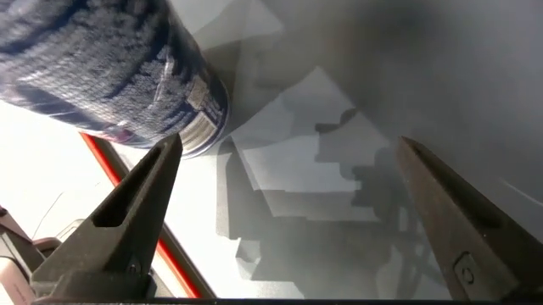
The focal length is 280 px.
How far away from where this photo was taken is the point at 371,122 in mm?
172

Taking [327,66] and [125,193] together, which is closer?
[125,193]

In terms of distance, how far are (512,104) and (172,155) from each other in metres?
0.20

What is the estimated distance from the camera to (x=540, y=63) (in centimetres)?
17.4

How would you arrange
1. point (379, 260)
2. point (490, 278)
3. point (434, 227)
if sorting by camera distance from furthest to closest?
point (379, 260) → point (434, 227) → point (490, 278)

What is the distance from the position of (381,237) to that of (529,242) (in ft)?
0.31

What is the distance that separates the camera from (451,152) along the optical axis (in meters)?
0.17

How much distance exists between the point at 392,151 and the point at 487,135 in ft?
0.19

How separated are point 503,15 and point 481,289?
191 mm

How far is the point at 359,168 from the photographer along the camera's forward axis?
0.17 m

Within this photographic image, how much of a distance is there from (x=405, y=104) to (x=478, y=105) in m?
0.05

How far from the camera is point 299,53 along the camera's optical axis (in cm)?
18.7

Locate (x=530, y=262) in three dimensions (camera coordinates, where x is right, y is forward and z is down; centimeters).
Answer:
(6.3, 6.6, 2.7)

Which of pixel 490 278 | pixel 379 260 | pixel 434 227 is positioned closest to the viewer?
pixel 490 278

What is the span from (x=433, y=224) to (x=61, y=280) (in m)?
0.11

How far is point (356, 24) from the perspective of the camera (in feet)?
0.61

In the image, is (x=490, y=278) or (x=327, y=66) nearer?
(x=490, y=278)

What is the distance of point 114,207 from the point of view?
8.3 cm

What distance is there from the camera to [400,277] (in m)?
0.16

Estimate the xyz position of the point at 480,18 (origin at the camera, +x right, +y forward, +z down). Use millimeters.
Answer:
(138, 180, -88)

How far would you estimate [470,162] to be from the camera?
0.16 m

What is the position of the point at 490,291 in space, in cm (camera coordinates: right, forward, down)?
(5.6, 6.9, 3.5)
